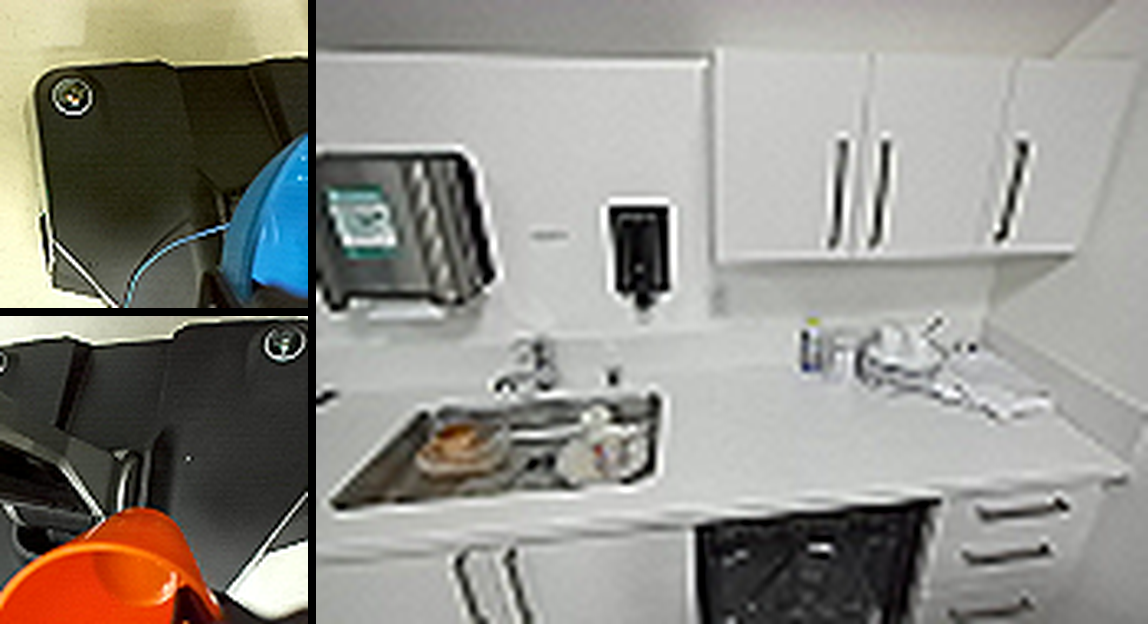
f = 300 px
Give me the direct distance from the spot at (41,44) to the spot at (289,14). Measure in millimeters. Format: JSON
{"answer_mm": 778}
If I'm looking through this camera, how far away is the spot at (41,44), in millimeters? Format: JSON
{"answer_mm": 735}
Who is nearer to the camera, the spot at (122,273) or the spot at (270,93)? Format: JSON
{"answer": "spot at (122,273)"}
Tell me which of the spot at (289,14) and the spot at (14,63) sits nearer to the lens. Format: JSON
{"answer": "spot at (14,63)"}
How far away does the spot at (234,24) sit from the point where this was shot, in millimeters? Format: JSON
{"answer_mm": 893}
